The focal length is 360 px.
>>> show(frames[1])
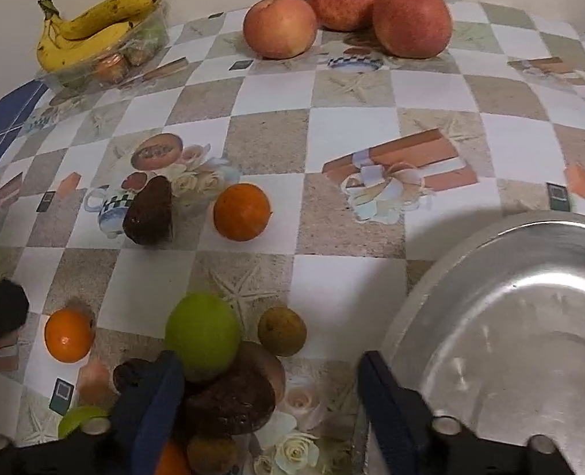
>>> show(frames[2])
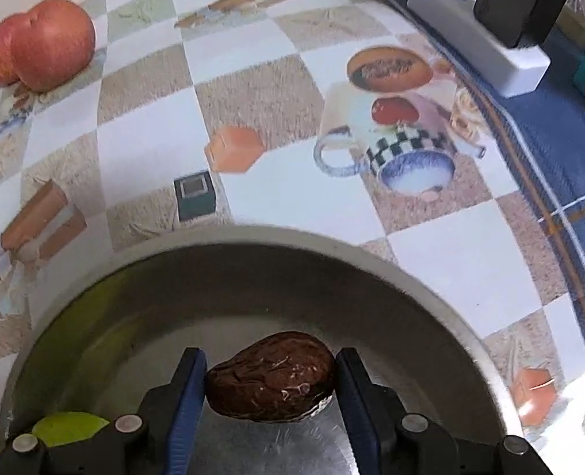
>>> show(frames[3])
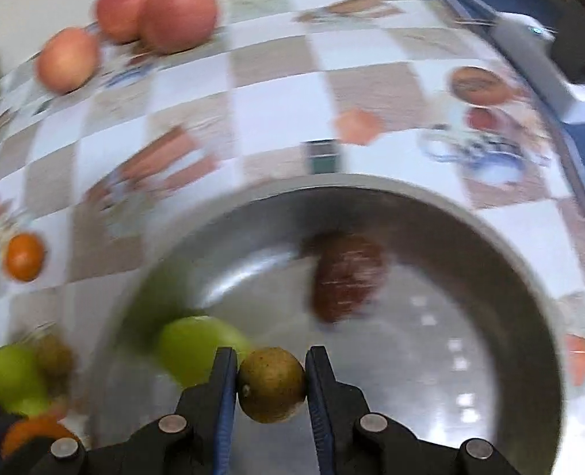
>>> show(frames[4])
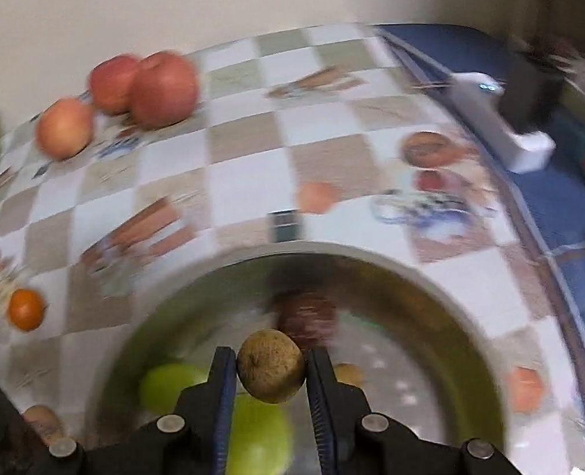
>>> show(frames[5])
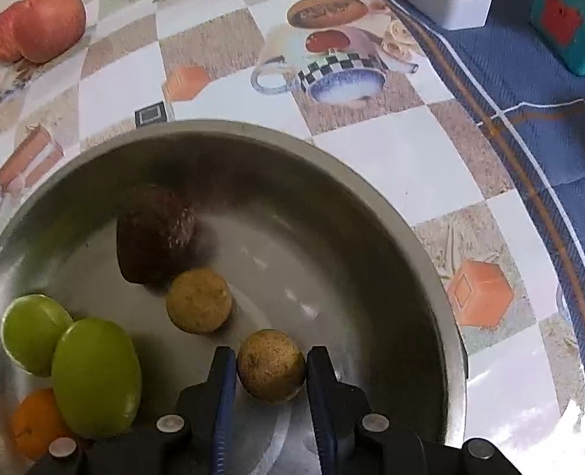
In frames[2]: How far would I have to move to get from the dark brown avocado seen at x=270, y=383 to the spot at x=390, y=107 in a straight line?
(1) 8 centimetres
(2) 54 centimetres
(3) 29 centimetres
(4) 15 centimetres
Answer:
(4)
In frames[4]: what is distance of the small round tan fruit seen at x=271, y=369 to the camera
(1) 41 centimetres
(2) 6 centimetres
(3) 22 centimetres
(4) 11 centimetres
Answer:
(4)
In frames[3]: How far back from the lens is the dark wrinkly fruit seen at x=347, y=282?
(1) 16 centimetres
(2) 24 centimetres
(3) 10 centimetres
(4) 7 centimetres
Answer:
(1)
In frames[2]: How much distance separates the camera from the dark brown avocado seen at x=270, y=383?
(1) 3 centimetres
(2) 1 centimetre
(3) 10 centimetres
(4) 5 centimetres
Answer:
(3)
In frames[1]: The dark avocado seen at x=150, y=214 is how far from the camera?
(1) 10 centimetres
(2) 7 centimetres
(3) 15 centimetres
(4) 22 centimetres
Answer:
(4)
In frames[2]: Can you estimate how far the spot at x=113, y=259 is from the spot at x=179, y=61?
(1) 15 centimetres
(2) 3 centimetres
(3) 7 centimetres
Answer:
(1)
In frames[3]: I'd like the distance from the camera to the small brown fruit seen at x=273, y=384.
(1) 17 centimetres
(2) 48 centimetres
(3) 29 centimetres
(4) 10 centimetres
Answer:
(4)
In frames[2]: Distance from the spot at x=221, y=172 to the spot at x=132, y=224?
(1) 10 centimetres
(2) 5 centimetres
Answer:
(2)
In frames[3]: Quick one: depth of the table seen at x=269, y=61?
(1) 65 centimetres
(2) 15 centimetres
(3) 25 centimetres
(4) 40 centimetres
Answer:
(3)
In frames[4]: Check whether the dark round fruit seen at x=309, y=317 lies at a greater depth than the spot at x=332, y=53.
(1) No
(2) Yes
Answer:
(1)
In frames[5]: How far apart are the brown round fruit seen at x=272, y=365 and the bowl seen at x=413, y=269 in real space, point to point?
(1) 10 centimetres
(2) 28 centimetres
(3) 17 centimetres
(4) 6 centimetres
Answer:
(4)
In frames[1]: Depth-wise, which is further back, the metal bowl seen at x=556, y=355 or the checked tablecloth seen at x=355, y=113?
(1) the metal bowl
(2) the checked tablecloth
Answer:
(2)
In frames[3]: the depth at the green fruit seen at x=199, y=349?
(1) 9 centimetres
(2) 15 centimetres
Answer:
(2)
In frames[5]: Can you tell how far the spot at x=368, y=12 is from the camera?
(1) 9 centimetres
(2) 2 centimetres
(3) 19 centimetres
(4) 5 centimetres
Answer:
(3)
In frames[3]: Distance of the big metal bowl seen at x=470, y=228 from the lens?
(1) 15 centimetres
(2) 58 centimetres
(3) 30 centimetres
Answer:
(1)
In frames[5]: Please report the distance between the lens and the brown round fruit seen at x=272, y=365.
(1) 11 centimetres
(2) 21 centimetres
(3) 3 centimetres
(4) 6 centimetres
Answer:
(1)
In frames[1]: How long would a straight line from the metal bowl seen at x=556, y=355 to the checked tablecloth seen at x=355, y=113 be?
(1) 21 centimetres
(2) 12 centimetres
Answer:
(1)
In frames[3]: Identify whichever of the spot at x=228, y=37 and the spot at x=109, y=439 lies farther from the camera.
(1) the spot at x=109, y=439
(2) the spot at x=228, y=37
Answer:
(2)
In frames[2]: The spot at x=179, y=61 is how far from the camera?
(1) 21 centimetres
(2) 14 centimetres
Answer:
(1)
